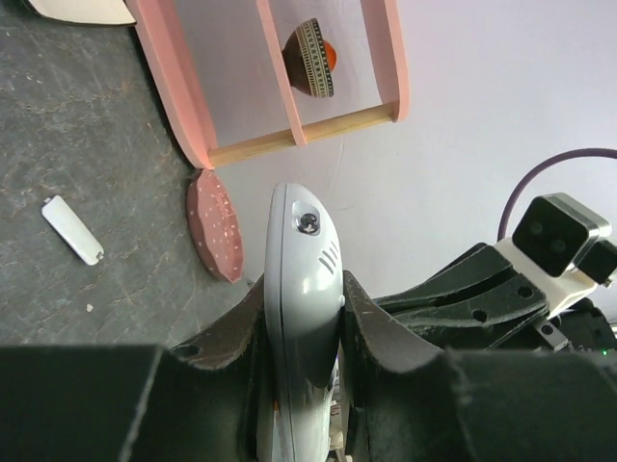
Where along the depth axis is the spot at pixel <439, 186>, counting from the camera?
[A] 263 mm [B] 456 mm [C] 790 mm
C

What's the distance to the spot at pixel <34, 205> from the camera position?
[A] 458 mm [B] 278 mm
B

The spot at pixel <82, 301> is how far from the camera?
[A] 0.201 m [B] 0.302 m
B

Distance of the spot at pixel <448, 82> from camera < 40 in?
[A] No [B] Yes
B

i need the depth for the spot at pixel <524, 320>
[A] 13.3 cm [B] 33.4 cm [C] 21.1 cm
C

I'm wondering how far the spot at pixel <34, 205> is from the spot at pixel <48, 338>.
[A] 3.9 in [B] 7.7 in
A

